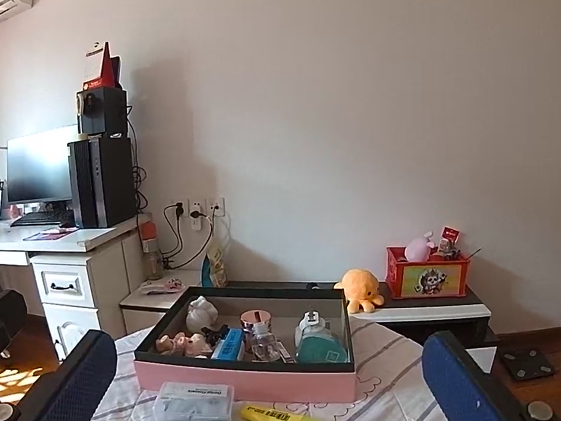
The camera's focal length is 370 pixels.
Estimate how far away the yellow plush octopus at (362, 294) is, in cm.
138.0
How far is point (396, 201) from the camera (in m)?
1.501
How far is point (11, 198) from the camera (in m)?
1.602
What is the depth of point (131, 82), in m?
1.559
